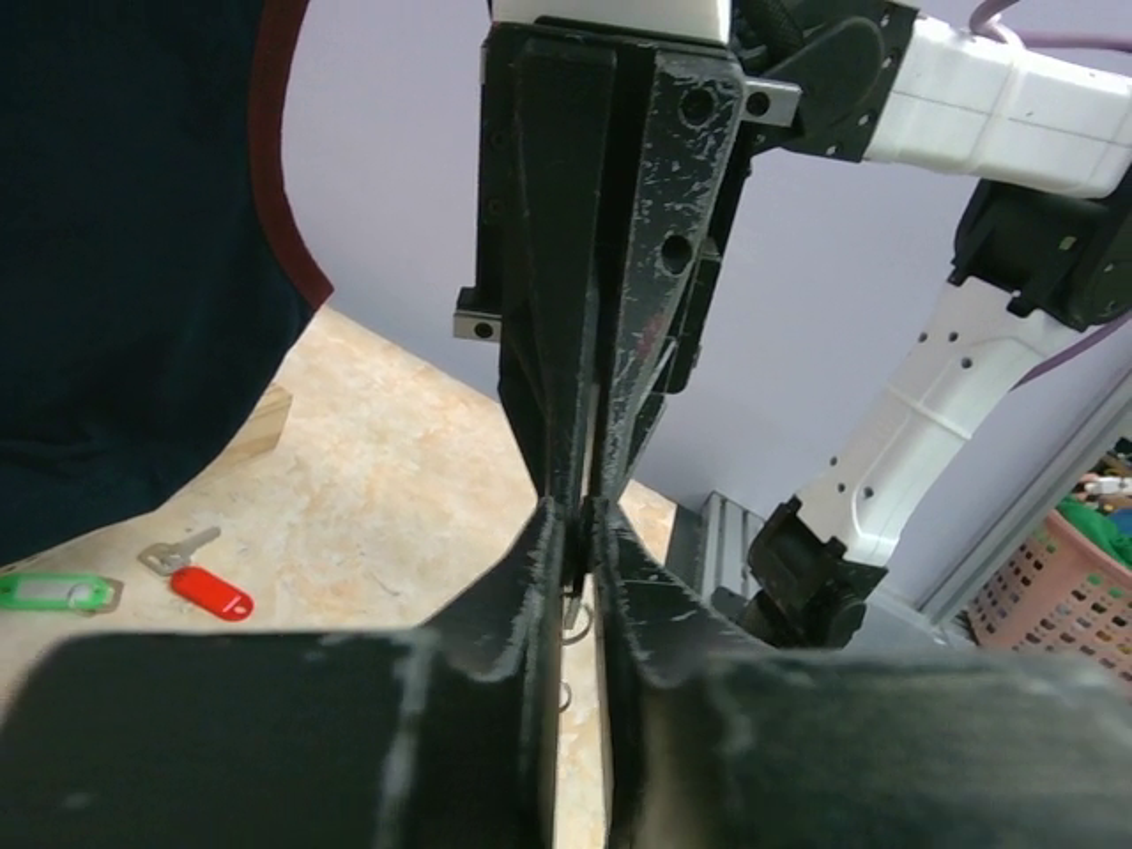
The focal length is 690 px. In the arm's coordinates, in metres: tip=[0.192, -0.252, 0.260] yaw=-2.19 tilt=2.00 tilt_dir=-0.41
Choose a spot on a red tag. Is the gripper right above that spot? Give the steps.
Red tag: pixel (190, 582)
Going straight down, the gripper lands: below the image
Gap right in the image ≈ -0.143 m
Gap up in the image ≈ 0.189 m
Image right, in the arm's axes = (cos(yaw), sin(yaw)) = (cos(-2.19), sin(-2.19)) = (-0.580, -0.814)
Image up, in the arm's axes = (-sin(yaw), cos(yaw)) = (0.814, -0.580)
Move = gap right · image right + gap up · image up = -0.143 · (-0.580, -0.814) + 0.189 · (0.814, -0.580) = (0.237, 0.007) m
New position = tip + move = (0.192, -0.252) + (0.237, 0.007) = (0.429, -0.245) m
Distance to move = √(0.237² + 0.007²) = 0.237 m
Lined up (within 0.02 m)? 0.237 ≥ 0.02, so no
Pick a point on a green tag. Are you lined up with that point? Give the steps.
Green tag: pixel (25, 591)
Going straight down, the gripper lands: below the image
Gap right in the image ≈ -0.202 m
Gap up in the image ≈ 0.146 m
Image right, in the arm's axes = (cos(yaw), sin(yaw)) = (cos(-2.19), sin(-2.19)) = (-0.580, -0.814)
Image up, in the arm's axes = (-sin(yaw), cos(yaw)) = (0.814, -0.580)
Move = gap right · image right + gap up · image up = -0.202 · (-0.580, -0.814) + 0.146 · (0.814, -0.580) = (0.236, 0.080) m
New position = tip + move = (0.192, -0.252) + (0.236, 0.080) = (0.428, -0.172) m
Distance to move = √(0.236² + 0.080²) = 0.249 m
Lined up (within 0.02 m)? 0.249 ≥ 0.02, so no
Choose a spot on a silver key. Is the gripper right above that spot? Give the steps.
Silver key: pixel (163, 558)
Going straight down, the gripper lands: below the image
Gap right in the image ≈ -0.165 m
Gap up in the image ≈ 0.200 m
Image right, in the arm's axes = (cos(yaw), sin(yaw)) = (cos(-2.19), sin(-2.19)) = (-0.580, -0.814)
Image up, in the arm's axes = (-sin(yaw), cos(yaw)) = (0.814, -0.580)
Move = gap right · image right + gap up · image up = -0.165 · (-0.580, -0.814) + 0.200 · (0.814, -0.580) = (0.259, 0.018) m
New position = tip + move = (0.192, -0.252) + (0.259, 0.018) = (0.451, -0.234) m
Distance to move = √(0.259² + 0.018²) = 0.260 m
Lined up (within 0.02 m)? 0.260 ≥ 0.02, so no
